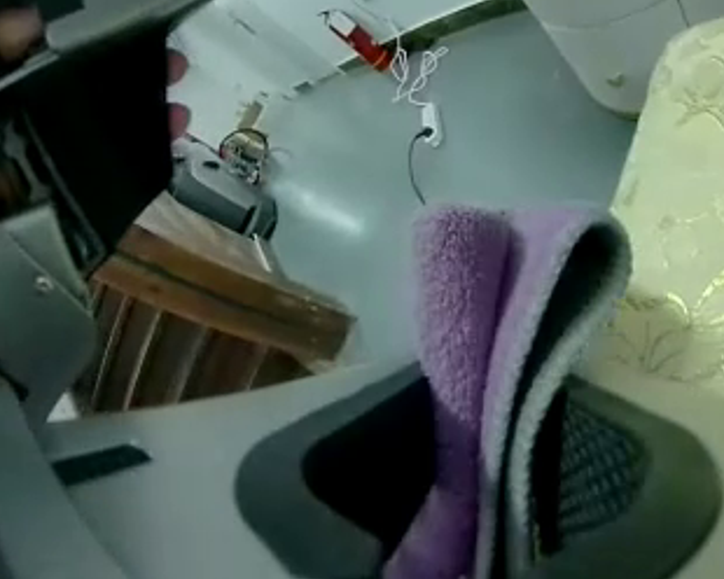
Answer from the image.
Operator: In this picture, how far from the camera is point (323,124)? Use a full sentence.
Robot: Measured from the camera, point (323,124) is 221.1 centimetres away.
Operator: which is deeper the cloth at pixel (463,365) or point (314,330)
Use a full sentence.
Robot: Between the cloth at pixel (463,365) and point (314,330), the one lying at greater depth is point (314,330).
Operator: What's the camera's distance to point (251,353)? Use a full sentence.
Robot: Point (251,353) has a depth from the camera of 120.3 centimetres.
